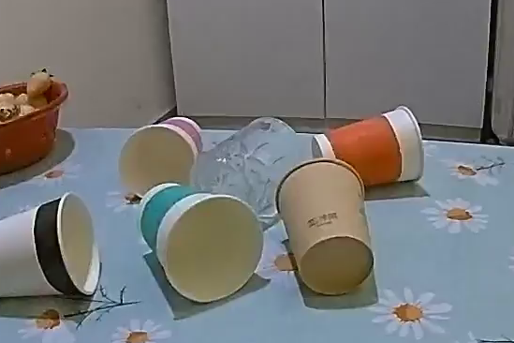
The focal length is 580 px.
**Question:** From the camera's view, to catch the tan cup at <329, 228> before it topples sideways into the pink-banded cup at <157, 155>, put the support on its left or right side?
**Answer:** Left.

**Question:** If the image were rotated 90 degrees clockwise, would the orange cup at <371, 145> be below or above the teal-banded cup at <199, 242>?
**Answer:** Below.

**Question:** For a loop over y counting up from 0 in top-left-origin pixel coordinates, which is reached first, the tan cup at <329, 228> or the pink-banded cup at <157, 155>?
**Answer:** The pink-banded cup.

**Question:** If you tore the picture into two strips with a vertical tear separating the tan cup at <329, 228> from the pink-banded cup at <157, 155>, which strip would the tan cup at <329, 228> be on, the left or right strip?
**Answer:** Right.

